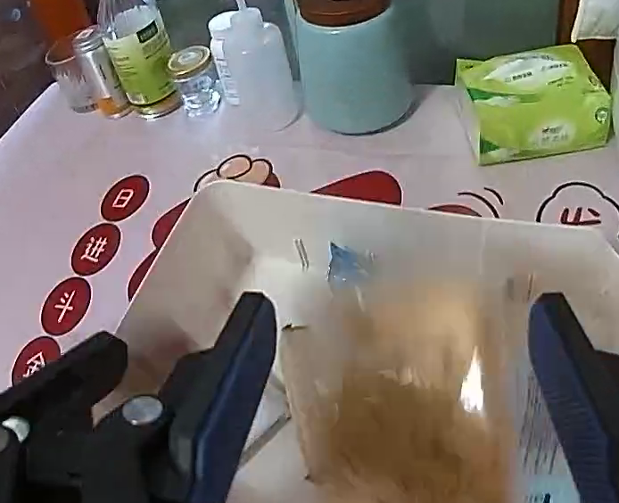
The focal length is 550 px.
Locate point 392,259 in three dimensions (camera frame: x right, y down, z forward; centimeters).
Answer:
(5.9, 0.6, 38.3)

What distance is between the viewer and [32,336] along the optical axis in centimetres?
45.5

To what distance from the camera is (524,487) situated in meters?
0.253

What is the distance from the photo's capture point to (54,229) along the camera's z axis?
534mm

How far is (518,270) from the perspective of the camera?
1.146ft

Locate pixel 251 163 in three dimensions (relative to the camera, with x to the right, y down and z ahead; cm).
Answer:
(-5.8, -8.5, 53.1)

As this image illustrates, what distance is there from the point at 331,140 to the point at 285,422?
28.5cm

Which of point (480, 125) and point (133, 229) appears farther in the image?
point (133, 229)

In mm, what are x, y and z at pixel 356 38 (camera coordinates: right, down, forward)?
(37, -182, 442)

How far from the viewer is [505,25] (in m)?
0.512

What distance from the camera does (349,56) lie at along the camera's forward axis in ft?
1.491

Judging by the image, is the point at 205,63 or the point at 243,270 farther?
the point at 205,63

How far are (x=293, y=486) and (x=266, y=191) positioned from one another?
0.660 ft

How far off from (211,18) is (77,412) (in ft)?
1.802

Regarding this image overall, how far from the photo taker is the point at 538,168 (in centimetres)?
44.8

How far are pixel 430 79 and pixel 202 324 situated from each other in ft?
1.246

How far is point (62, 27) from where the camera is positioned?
0.641 m

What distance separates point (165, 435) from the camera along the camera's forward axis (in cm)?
7.3

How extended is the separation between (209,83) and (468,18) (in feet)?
0.955

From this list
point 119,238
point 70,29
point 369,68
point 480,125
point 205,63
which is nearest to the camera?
point 480,125

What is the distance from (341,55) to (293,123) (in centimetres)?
11.7

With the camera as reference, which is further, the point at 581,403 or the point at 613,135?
the point at 613,135

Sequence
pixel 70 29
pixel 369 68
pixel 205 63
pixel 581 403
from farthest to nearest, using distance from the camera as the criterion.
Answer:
pixel 70 29, pixel 205 63, pixel 369 68, pixel 581 403
